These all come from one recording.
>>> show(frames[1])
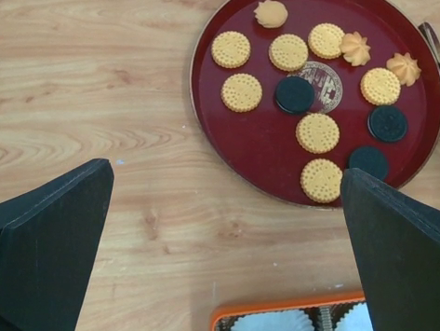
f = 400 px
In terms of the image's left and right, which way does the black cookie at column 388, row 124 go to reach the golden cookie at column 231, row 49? left
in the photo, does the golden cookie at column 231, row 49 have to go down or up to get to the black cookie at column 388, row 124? down
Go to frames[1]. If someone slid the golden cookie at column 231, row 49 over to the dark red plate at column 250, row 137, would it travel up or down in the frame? down
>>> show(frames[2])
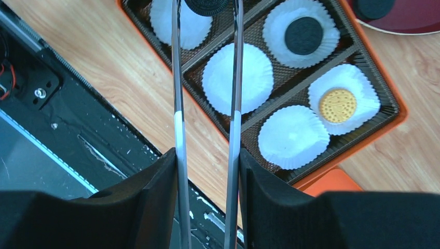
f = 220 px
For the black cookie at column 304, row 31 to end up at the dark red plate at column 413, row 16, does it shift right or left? right
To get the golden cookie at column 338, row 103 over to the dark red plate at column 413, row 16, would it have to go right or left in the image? right
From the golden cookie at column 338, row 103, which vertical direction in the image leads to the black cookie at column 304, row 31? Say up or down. up
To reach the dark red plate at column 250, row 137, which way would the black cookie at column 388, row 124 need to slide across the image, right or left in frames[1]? left
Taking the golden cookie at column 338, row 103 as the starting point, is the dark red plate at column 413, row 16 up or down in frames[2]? up
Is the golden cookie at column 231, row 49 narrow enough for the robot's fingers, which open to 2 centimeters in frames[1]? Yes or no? no
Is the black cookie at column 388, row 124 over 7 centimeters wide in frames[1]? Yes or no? no
